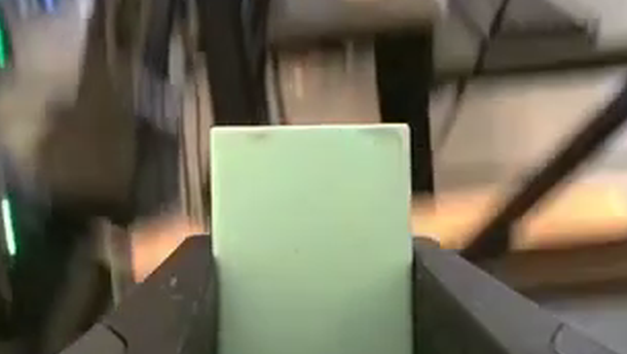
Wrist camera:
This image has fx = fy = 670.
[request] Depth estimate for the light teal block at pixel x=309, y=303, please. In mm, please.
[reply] 92 mm
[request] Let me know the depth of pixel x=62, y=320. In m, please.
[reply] 0.292 m
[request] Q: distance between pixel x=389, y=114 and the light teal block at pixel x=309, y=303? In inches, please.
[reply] 40.0 in
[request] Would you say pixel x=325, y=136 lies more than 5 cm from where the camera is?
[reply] yes
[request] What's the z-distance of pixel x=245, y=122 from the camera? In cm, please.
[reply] 53.5 cm
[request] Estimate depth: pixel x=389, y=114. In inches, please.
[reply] 43.1 in
